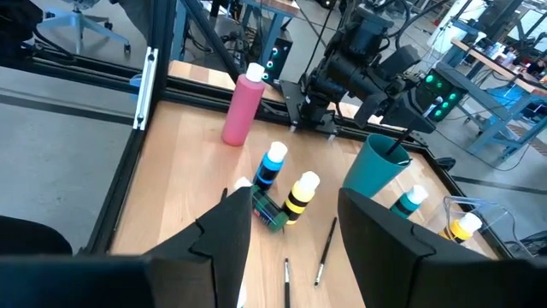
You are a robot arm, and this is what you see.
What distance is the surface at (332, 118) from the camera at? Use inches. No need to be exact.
~28 in

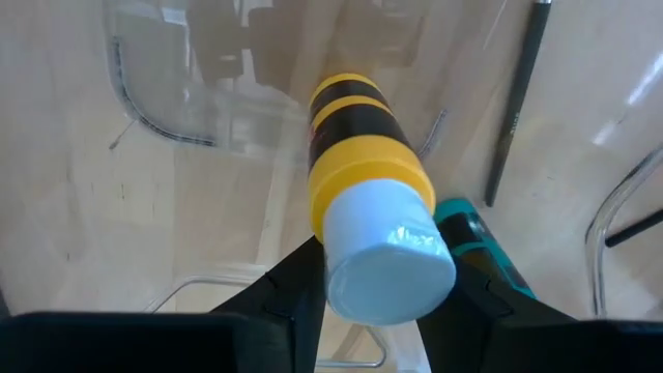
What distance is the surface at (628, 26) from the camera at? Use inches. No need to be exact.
~6 in

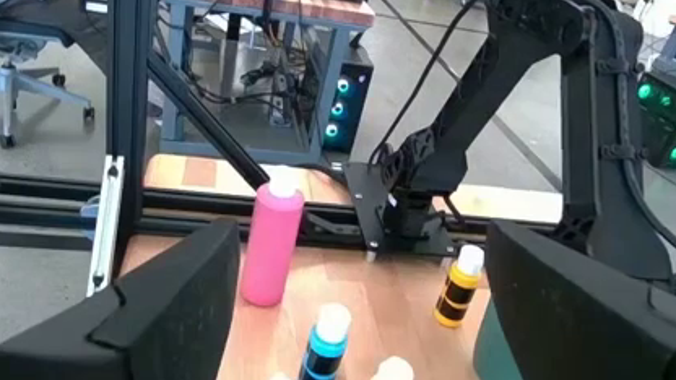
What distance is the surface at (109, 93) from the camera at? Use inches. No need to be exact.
~21 in

